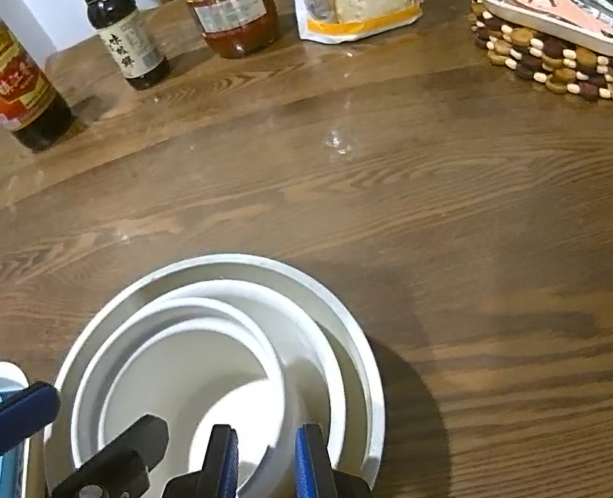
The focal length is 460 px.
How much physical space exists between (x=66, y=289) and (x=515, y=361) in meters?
0.284

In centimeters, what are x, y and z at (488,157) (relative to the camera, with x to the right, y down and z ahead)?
(11.4, -6.0, 27.0)

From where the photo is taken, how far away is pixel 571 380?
0.185 m

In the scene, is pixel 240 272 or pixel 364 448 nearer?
pixel 364 448

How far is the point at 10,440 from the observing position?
134 mm

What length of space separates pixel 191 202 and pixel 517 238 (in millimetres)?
207

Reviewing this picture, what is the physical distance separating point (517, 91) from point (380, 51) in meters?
0.119

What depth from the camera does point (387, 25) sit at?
0.365 metres

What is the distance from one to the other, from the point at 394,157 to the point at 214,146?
133 mm

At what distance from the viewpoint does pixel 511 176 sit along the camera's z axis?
0.259 m

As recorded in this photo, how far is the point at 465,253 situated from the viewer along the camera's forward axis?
0.774 ft

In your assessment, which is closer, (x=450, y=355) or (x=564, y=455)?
(x=564, y=455)

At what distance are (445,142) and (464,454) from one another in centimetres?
19.1

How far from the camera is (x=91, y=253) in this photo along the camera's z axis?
0.304 metres

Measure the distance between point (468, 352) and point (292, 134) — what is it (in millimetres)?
193

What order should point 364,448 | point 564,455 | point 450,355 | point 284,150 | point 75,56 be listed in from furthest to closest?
point 75,56
point 284,150
point 450,355
point 564,455
point 364,448

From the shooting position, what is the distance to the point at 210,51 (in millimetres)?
429

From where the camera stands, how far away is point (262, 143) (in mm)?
324

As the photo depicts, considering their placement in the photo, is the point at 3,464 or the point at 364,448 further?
the point at 3,464

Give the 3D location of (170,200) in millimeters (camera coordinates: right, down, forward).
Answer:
(-94, -36, 312)

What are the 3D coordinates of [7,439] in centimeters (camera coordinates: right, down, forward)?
(-11.0, 6.7, 13.3)

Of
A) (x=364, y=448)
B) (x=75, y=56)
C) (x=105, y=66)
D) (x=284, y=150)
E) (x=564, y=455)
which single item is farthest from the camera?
(x=75, y=56)

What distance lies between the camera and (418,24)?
0.379 meters
